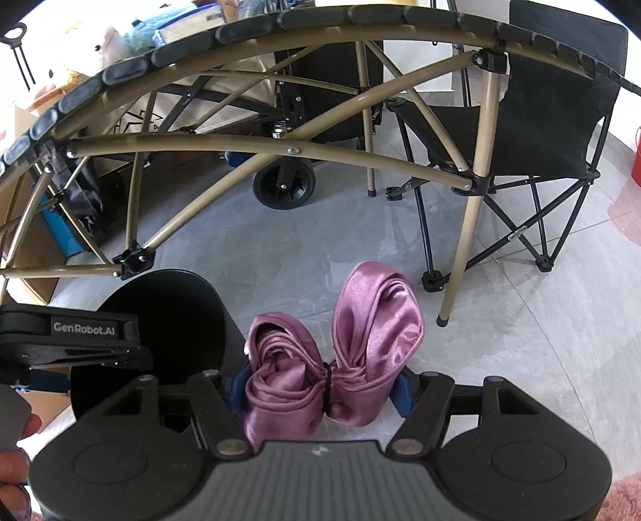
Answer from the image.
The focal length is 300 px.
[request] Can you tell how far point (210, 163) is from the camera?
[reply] about 107.0 cm
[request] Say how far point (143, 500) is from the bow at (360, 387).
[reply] about 8.8 cm
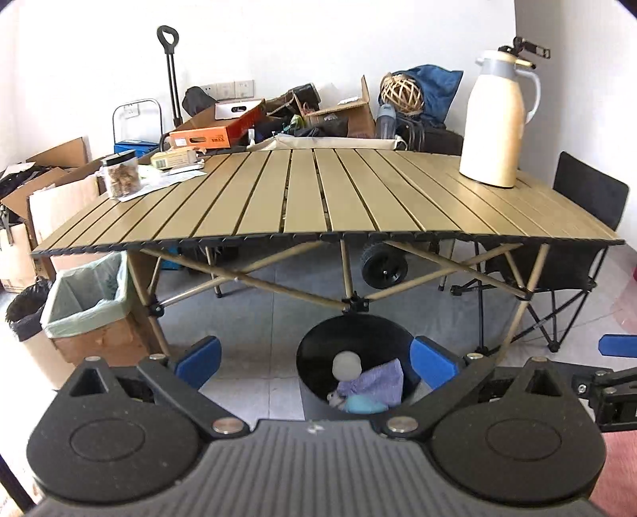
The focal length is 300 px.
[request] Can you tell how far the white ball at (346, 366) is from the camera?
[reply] about 59.8 cm
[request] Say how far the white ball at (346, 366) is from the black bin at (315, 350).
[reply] about 9.1 cm
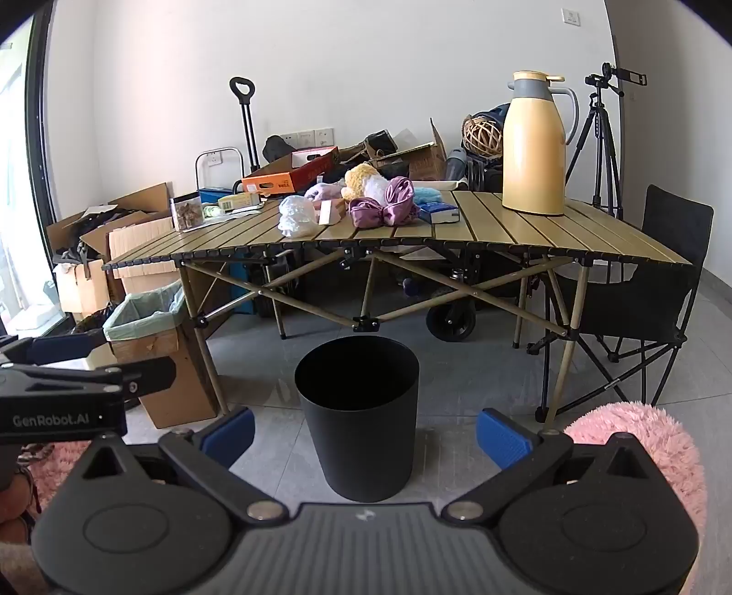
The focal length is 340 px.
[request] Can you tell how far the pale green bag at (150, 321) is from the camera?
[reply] about 68.4 cm
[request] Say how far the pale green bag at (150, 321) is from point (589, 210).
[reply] about 110.1 cm
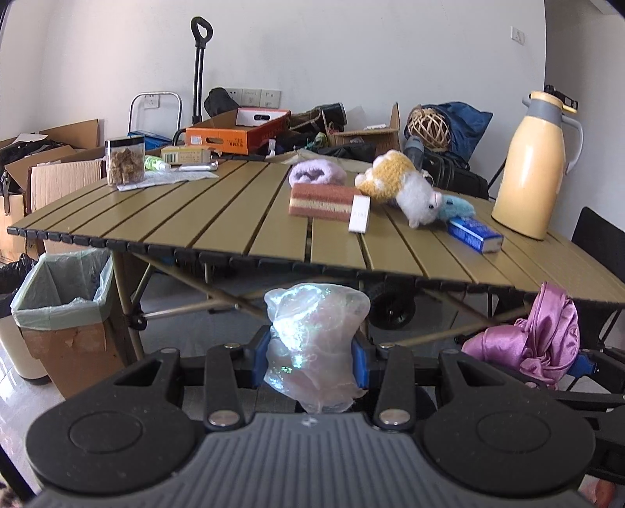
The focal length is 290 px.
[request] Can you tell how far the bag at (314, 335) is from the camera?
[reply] about 11.8 cm
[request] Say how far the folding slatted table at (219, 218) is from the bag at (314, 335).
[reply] about 27.5 cm
